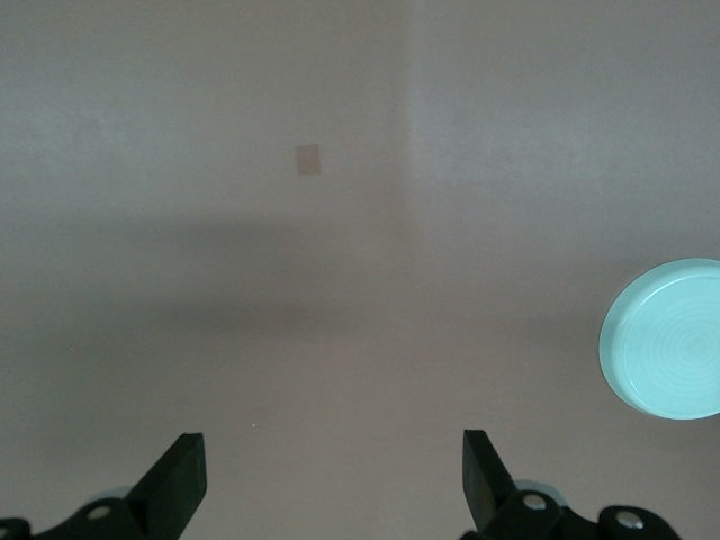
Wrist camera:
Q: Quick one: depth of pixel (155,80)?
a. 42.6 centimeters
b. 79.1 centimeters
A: a. 42.6 centimeters
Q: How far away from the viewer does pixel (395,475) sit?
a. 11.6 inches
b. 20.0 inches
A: b. 20.0 inches
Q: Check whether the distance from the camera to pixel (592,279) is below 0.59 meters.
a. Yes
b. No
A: a. Yes
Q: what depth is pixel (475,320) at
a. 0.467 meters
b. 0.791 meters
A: a. 0.467 meters
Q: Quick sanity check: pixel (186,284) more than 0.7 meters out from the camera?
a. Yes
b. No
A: b. No
